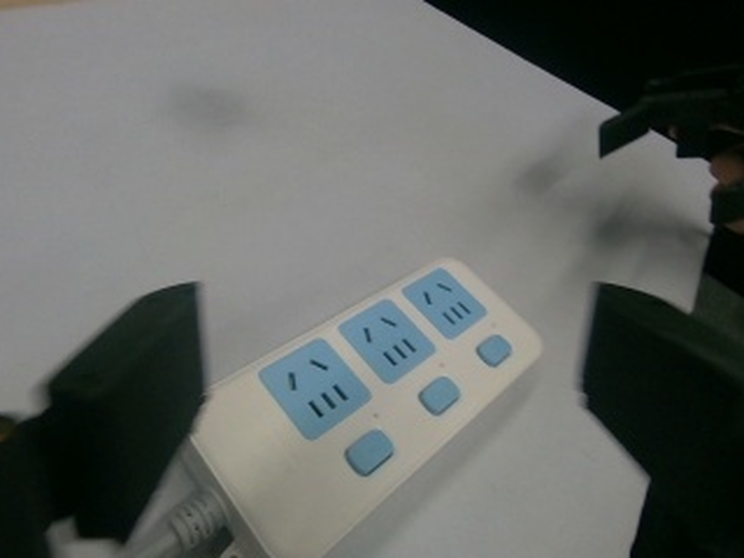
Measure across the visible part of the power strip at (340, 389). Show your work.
Real span ≈ 7.0 cm
Edges: (295, 340), (414, 471)
Span in the image = √((414 − 295)² + (471 − 340)²) = 177 px
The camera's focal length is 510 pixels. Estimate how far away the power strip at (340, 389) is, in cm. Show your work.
Depth = focal length × real span ÷ span in the image = 510 × 7.0 ÷ 177 = 20.2 cm
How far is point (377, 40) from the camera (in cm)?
49.3
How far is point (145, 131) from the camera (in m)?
0.32
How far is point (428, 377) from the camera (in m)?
0.22
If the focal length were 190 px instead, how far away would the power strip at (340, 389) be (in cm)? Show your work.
Depth = focal length × real span ÷ span in the image = 190 × 7.0 ÷ 177 = 7.5 cm
